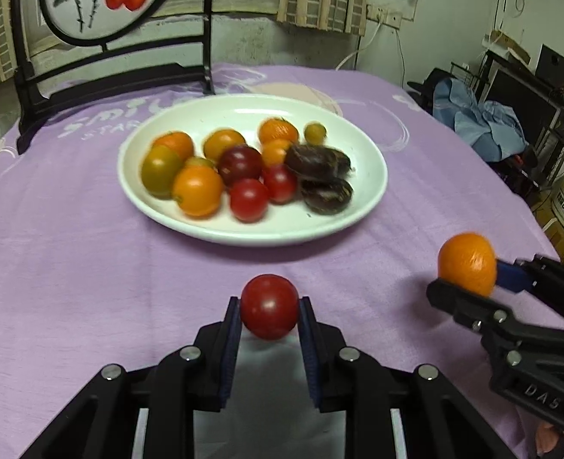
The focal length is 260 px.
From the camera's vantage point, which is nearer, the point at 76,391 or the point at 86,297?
the point at 76,391

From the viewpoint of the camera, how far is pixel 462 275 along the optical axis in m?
0.116

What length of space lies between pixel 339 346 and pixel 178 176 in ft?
0.512

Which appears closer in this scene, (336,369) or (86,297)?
(336,369)

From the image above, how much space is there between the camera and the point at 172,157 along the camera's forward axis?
18.8cm

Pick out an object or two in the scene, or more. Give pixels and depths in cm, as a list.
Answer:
- purple cloth [53, 273]: 14.6 cm
- white plate [371, 179]: 23.6 cm
- red cherry tomato [269, 306]: 10.9 cm

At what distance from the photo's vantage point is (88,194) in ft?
0.669

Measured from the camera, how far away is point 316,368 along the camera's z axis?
0.243 ft

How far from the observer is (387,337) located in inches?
6.15

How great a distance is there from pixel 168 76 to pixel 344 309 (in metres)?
0.418

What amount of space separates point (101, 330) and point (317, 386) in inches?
5.55

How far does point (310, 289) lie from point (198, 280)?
0.076m

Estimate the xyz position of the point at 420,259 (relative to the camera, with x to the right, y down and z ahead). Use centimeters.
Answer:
(12.0, 2.5, 20.5)

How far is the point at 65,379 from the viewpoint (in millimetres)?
102

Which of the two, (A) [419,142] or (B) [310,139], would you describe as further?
(A) [419,142]

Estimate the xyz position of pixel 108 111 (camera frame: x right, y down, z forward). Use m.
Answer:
(-0.273, -0.192, 0.323)

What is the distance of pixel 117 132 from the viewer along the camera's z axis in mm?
275

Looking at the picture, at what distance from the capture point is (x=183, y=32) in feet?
2.374
